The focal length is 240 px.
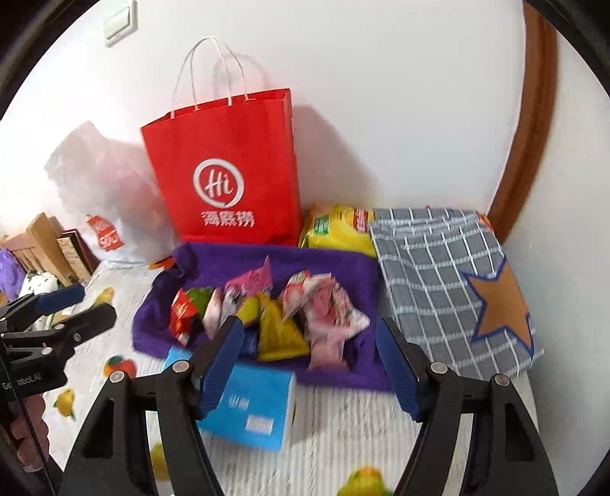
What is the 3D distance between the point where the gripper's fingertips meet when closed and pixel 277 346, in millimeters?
169

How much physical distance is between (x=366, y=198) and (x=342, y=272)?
7.27 inches

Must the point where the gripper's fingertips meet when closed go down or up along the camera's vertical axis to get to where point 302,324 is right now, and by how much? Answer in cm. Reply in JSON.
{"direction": "down", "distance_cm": 4.7}

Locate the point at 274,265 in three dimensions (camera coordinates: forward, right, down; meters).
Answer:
(0.398, -0.061, 0.011)

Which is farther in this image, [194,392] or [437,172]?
[437,172]

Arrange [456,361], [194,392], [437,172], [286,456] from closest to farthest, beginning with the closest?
[194,392] < [286,456] < [456,361] < [437,172]

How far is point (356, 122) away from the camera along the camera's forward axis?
36.2 cm

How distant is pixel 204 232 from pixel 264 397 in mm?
306

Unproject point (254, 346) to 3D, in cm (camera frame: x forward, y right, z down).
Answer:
(28.4, -7.3, 11.4)

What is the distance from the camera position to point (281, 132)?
0.259 meters

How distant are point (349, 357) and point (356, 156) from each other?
34.5 centimetres

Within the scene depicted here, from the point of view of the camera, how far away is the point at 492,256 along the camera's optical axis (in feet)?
1.094

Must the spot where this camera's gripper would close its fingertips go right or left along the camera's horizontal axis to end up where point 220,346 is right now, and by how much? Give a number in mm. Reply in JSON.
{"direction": "left", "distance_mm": 37}

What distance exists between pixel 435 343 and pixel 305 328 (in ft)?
0.566

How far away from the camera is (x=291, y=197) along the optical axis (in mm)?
330

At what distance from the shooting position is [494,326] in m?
0.270

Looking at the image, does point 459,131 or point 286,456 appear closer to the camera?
point 286,456

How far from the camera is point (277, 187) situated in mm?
321

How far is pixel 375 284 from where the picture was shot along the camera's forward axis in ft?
1.111

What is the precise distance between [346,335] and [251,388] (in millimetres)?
123

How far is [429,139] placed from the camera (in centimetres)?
36.7

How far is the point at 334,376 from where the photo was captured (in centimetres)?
24.1

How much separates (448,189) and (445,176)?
0.036m

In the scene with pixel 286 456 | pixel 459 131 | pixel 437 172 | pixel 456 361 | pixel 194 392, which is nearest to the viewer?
pixel 194 392

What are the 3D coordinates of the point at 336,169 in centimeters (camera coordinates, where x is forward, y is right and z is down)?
(42.7, 5.1, -17.2)

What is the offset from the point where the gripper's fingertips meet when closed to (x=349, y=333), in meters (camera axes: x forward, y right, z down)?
(0.133, 0.045, 0.051)

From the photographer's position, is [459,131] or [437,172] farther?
[437,172]
